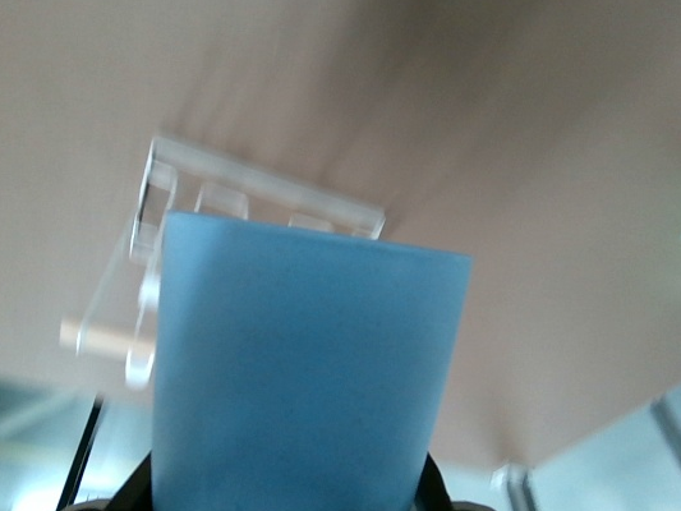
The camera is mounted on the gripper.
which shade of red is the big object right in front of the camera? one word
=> Blue
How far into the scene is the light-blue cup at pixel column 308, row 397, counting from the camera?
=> 11.0 cm
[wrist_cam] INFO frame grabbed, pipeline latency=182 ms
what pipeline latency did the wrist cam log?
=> The logged pipeline latency was 182 ms.
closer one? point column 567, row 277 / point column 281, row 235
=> point column 281, row 235
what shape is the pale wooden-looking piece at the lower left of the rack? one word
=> Cylinder
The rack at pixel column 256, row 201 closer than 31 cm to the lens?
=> no
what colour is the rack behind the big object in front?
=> Mostly white
